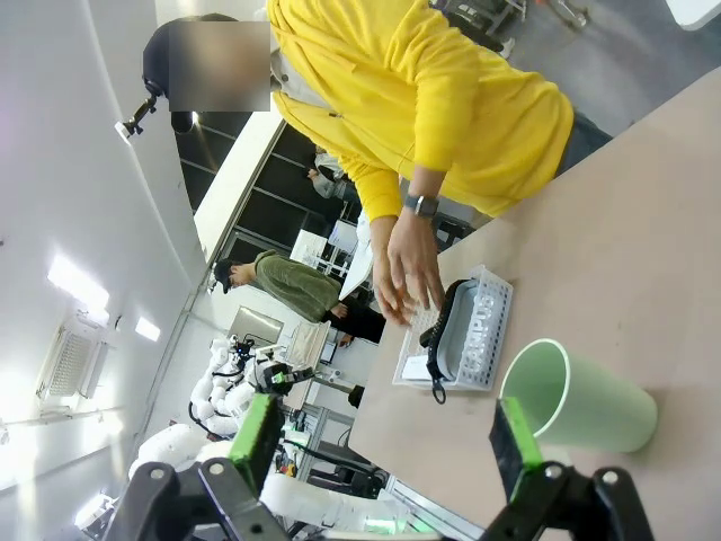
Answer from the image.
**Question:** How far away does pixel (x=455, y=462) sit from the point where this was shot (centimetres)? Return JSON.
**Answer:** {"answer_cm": 64}

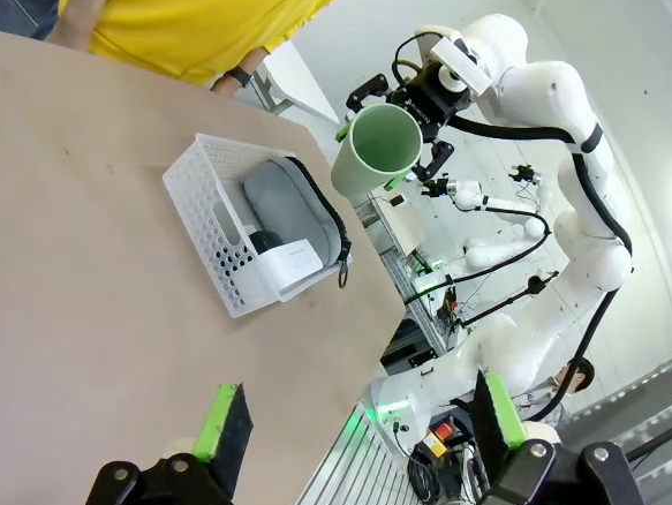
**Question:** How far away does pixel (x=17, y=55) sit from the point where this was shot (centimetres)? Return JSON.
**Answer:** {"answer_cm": 32}

